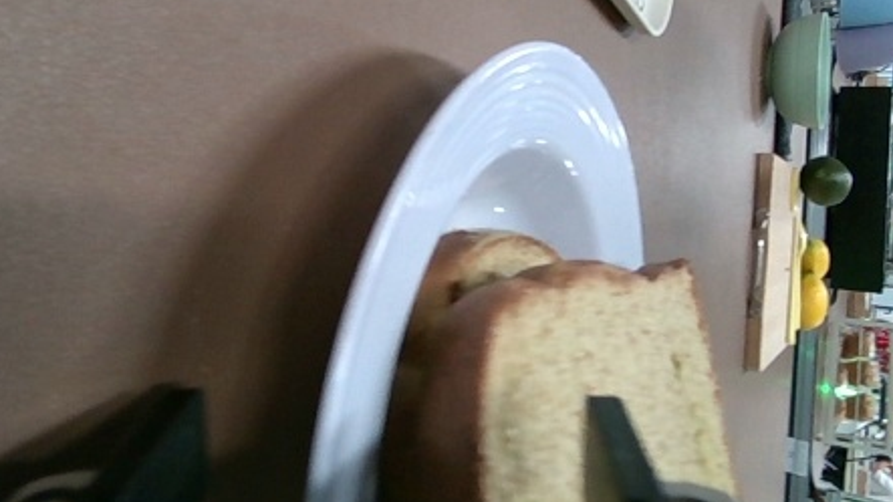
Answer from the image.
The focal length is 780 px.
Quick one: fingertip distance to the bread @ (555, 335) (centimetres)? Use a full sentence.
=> The distance separating the bread @ (555, 335) from the fingertips is 5.5 cm.
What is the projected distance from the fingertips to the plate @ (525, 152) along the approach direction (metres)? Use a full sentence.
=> The forward distance from the fingertips along the gripper's pointing direction to the plate @ (525, 152) is 0.081 m.
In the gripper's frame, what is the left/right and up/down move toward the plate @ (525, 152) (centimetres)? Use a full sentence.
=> The in-plane displacement from the gripper axis to the plate @ (525, 152) amounts to 3.5 cm right and 5.5 cm up.
